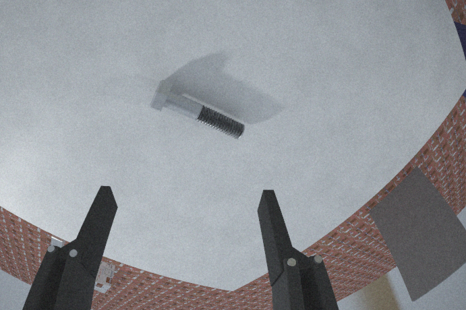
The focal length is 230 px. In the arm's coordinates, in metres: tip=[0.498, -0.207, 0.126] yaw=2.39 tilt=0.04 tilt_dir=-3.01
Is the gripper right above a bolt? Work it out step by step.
Bolt: at (194, 110)
Spot straight below the gripper: (190, 118)
Error right in the picture ≈ 0.005 m
Error up in the picture ≈ 0.010 m
Picture right, in the arm's axes = (cos(yaw), sin(yaw)) = (cos(2.39), sin(2.39)) = (-0.731, 0.683)
Picture up, in the arm's axes = (-sin(yaw), cos(yaw)) = (-0.683, -0.731)
Move = error right · picture right + error up · picture up = 0.005 · (-0.731, 0.683) + 0.010 · (-0.683, -0.731) = (-0.010, -0.004) m
Goal = tip + move = (0.498, -0.207) + (-0.010, -0.004) = (0.488, -0.211) m
Distance to move = √((-0.010)² + (-0.004)²) = 0.011 m
Lined up (within 0.02 m)? 0.011 < 0.02, so yes
